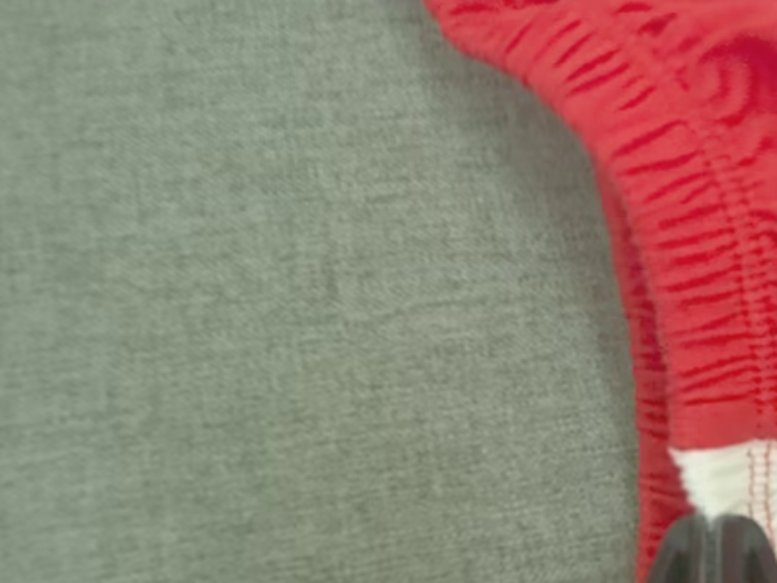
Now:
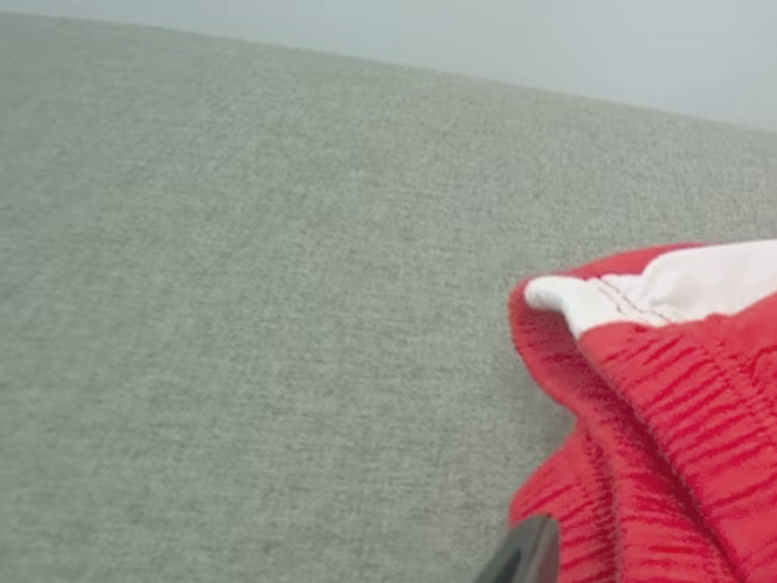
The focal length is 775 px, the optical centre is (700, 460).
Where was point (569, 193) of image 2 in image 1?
out of view
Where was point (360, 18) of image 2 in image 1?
out of view
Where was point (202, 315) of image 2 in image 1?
out of view
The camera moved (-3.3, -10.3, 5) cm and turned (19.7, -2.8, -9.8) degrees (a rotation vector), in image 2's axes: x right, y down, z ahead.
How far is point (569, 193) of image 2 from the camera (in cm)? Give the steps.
In image 1: out of view, so can't triangulate
Depth by eye ≈ 21.0 cm
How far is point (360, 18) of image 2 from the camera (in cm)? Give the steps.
In image 1: out of view, so can't triangulate
Depth by eye ≈ 38.8 cm
